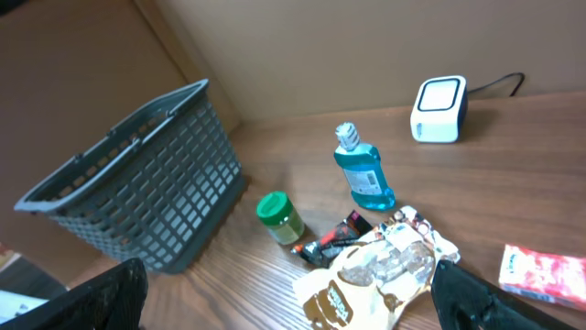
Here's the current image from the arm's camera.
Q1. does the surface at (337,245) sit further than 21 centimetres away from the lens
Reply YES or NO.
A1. YES.

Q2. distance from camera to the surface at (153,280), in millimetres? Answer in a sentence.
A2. The surface at (153,280) sits 667 millimetres from the camera.

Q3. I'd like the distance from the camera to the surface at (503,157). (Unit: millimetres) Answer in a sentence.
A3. The camera sees the surface at (503,157) at a depth of 509 millimetres.

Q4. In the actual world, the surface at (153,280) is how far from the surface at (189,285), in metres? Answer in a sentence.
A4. The surface at (153,280) and the surface at (189,285) are 0.123 metres apart.

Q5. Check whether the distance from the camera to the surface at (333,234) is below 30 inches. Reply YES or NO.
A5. YES.

